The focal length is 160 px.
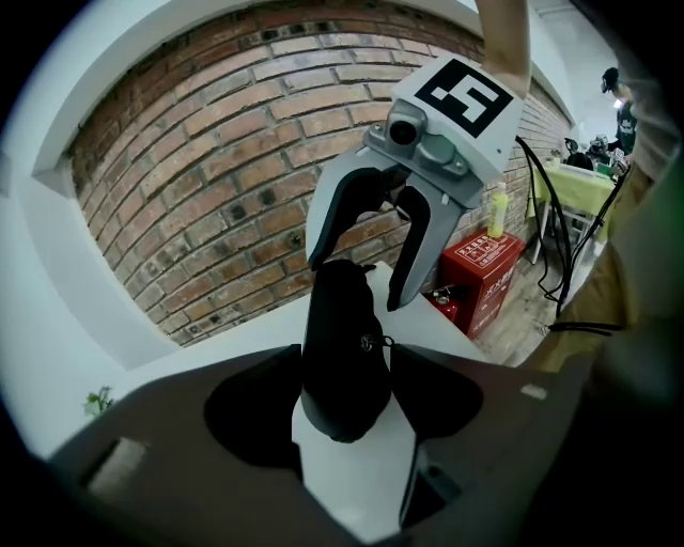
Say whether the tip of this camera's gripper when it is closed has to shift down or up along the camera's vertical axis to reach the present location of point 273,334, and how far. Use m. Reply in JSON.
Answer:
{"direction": "down", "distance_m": 0.033}

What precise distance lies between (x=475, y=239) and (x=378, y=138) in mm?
663

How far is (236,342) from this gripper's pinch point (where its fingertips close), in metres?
0.19

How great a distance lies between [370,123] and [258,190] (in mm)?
311

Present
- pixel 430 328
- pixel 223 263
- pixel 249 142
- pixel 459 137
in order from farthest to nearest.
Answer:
1. pixel 223 263
2. pixel 249 142
3. pixel 430 328
4. pixel 459 137

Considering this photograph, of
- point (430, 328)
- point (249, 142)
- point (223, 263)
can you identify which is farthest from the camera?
point (223, 263)

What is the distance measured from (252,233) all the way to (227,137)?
226 millimetres

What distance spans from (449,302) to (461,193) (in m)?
0.54

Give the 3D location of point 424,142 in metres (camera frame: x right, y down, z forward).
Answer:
(0.056, -0.088, 0.088)

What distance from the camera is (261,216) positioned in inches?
13.33

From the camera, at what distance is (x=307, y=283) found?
455mm

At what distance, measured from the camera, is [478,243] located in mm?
522

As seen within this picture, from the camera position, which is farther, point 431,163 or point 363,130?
point 363,130

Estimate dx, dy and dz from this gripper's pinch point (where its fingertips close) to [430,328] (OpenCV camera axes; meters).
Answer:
(0.076, 0.004, 0.033)

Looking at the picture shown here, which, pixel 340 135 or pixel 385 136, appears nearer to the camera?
pixel 385 136

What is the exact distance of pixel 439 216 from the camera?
0.337 feet

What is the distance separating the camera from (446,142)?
0.08 meters

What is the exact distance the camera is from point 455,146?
8.4 centimetres

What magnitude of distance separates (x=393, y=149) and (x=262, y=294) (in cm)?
44.9

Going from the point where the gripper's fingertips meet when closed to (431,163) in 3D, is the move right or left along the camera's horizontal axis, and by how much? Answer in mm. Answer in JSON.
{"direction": "right", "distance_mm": 54}

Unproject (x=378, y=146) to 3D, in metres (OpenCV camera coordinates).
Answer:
(0.027, -0.097, 0.108)

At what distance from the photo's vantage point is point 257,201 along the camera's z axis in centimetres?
32.1

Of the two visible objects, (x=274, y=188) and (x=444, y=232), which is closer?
(x=444, y=232)

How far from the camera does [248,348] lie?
0.19m

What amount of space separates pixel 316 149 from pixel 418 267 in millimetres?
355

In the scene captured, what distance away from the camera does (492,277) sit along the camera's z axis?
0.43m

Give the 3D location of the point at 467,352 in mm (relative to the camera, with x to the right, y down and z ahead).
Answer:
(109, 73, 114)
